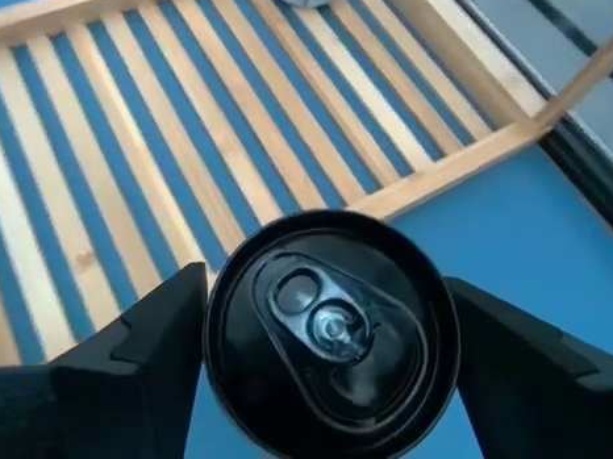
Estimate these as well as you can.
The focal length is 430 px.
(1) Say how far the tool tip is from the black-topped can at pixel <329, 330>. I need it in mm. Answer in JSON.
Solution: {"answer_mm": 18}
